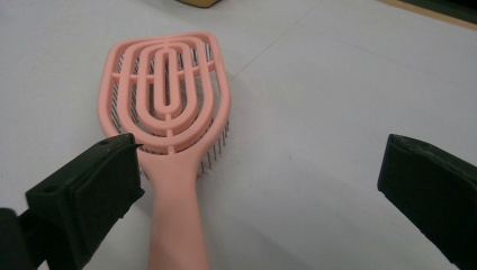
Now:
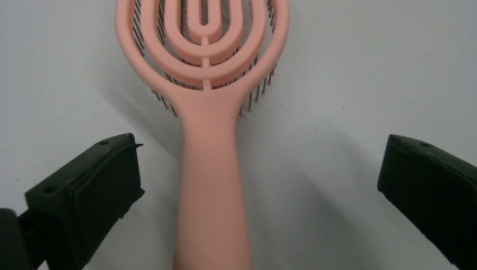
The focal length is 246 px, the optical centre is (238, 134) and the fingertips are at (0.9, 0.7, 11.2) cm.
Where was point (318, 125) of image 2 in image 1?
[271, 174]
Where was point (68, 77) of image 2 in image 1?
[54, 156]
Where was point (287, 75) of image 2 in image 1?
[241, 136]
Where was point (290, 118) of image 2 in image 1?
[246, 171]
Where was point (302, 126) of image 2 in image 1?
[256, 176]
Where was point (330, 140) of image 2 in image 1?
[282, 185]
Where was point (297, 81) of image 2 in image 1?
[250, 140]
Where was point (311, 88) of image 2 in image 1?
[261, 144]
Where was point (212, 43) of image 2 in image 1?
[174, 118]
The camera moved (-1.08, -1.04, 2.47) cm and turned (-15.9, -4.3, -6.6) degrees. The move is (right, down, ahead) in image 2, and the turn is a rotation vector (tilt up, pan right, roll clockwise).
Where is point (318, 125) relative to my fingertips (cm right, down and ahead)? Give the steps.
Same point in image 1: (271, 174)
Lens distortion: small
Corrected for the turn = (271, 174) rotated by (15.9, 4.3, 6.6) degrees = (289, 110)
Shift in x = 289 - 318 = -29 px
Pixels from centre = 289 - 238 = 51 px
Depth = (focal length * move right - pixels from centre * move ahead) / shift = (246 * (-1.08) - 51 * 2.47) / (-29) = (-265.68 - 125.97) / (-29) = -391.65 / (-29) = 13.5 cm
Right of the camera = (x - centre x) * depth / focal length = (318 - 238) * 13.5 / 246 = 4.4 cm
Down from the camera = (y - centre y) * depth / focal length = (125 - 134) * 13.5 / 246 = -0.5 cm
Offset = (right, down, depth) - fingertips = (4.4, -0.5, 13.5) - (0.9, 0.7, 11.2) = (3.5, -1.2, 2.3) cm
Would closing now pinch that exact spot? no
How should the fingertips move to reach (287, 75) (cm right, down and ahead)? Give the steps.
Same point in image 1: (241, 136)
Lens distortion: small
Corrected for the turn = (241, 136) rotated by (15.9, 4.3, 6.6) degrees = (264, 68)
Shift in x = 264 - 287 = -23 px
Pixels from centre = 264 - 238 = 26 px
Depth = (focal length * move right - pixels from centre * move ahead) / shift = (246 * (-1.08) - 26 * 2.47) / (-23) = (-265.68 - 64.22) / (-23) = -329.9 / (-23) = 14.3 cm
Right of the camera = (x - centre x) * depth / focal length = (287 - 238) * 14.3 / 246 = 2.8 cm
Down from the camera = (y - centre y) * depth / focal length = (75 - 134) * 14.3 / 246 = -3.4 cm
Offset = (right, down, depth) - fingertips = (2.8, -3.4, 14.3) - (0.9, 0.7, 11.2) = (1.9, -4.1, 3.1) cm
Would closing now pinch that exact spot? no
